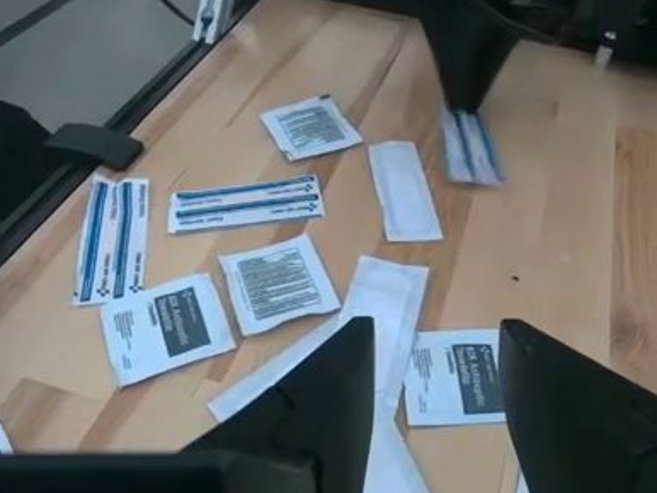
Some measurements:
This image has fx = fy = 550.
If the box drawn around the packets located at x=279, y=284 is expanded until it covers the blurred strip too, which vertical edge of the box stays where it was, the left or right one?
left
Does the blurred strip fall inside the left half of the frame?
no
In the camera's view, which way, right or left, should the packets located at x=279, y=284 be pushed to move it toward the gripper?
right
